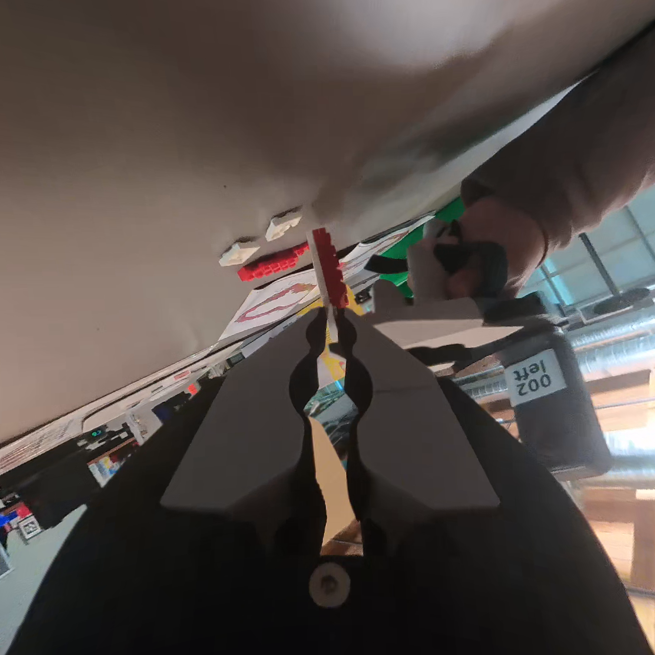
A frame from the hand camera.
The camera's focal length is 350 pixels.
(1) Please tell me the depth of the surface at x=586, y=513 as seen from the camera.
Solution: 3068 millimeters.
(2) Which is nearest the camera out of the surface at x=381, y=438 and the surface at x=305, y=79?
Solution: The surface at x=381, y=438.
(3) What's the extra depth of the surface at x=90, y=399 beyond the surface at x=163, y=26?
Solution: 269 millimeters.
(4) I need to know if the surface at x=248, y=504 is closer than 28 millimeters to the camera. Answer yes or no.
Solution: No.
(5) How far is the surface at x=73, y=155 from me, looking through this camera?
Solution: 79 millimeters.
